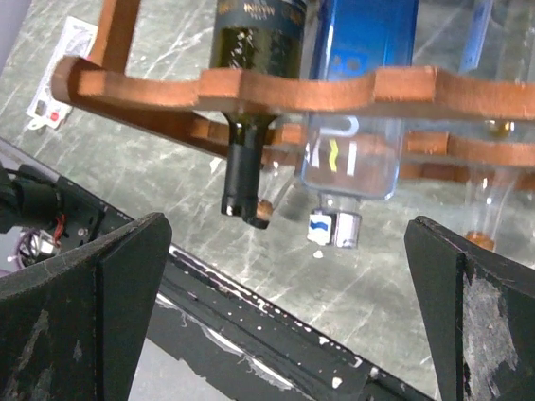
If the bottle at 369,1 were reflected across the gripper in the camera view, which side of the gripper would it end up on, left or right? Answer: Left.
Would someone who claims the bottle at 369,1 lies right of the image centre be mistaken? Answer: No.
